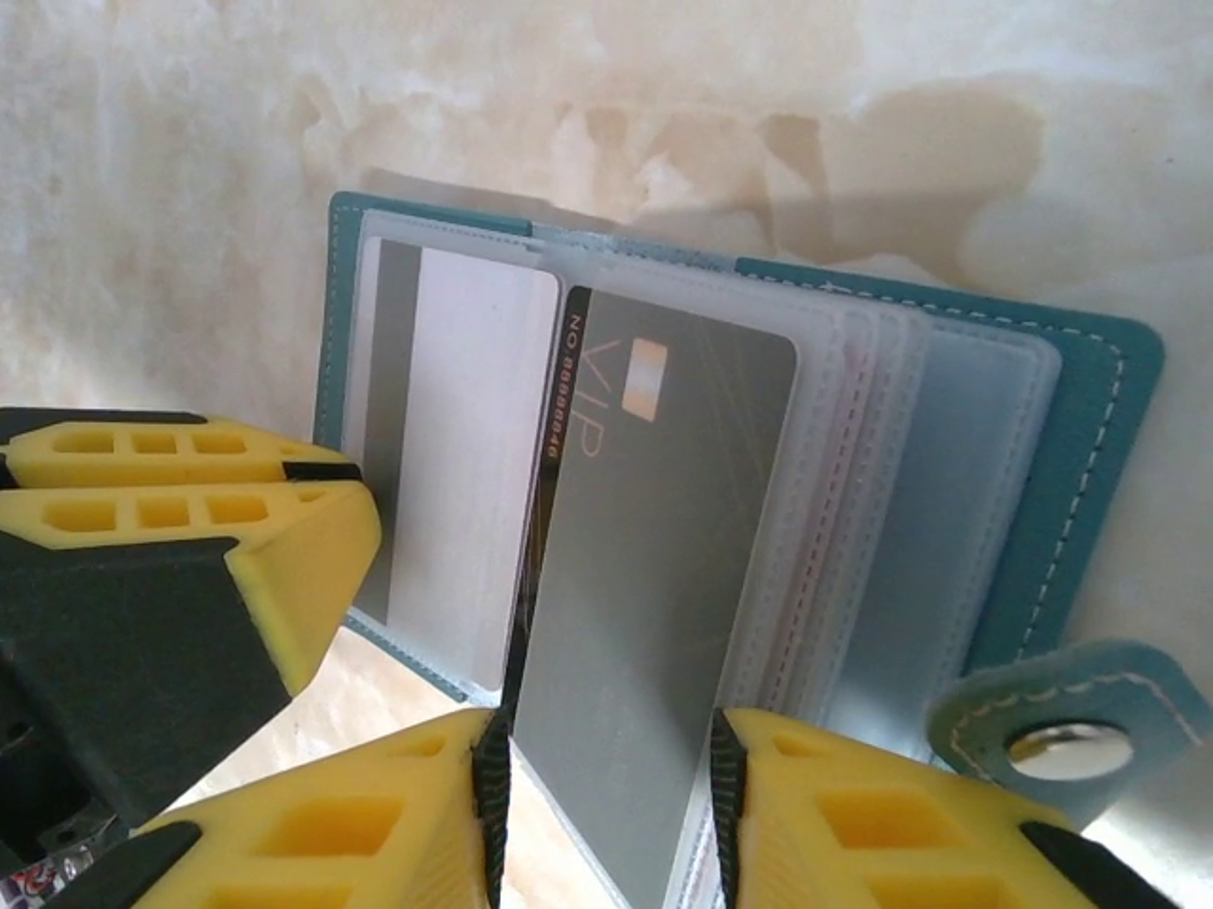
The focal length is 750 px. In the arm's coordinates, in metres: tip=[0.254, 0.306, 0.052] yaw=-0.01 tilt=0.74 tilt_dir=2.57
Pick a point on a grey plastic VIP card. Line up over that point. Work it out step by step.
Grey plastic VIP card: at (654, 570)
Going straight down, the gripper lands at: (682, 701)
Error right in the image ≈ -0.006 m
Error up in the image ≈ 0.018 m
Image right, in the arm's axes = (cos(yaw), sin(yaw)) = (cos(-0.01), sin(-0.01)) = (1.000, -0.010)
Image up, in the arm's axes = (-sin(yaw), cos(yaw)) = (0.010, 1.000)
Move = error right × image right + error up × image up = -0.006 × (1.000, -0.010) + 0.018 × (0.010, 1.000) = (-0.006, 0.018) m
Target = tip + move = (0.254, 0.306) + (-0.006, 0.018) = (0.248, 0.324) m
Distance to move = √((-0.006)² + 0.018²) = 0.019 m
Lined up already (within 0.02 m)? 0.019 < 0.02, so yes
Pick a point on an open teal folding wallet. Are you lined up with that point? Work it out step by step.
Open teal folding wallet: at (1100, 457)
Going straight down, the gripper lands at: (682, 701)
Error right in the image ≈ 0.048 m
Error up in the image ≈ 0.035 m
Image right, in the arm's axes = (cos(yaw), sin(yaw)) = (cos(-0.01), sin(-0.01)) = (1.000, -0.010)
Image up, in the arm's axes = (-sin(yaw), cos(yaw)) = (0.010, 1.000)
Move = error right × image right + error up × image up = 0.048 × (1.000, -0.010) + 0.035 × (0.010, 1.000) = (0.048, 0.035) m
Target = tip + move = (0.254, 0.306) + (0.048, 0.035) = (0.302, 0.341) m
Distance to move = √(0.048² + 0.035²) = 0.059 m
Lined up (within 0.02 m)? 0.059 ≥ 0.02, so no
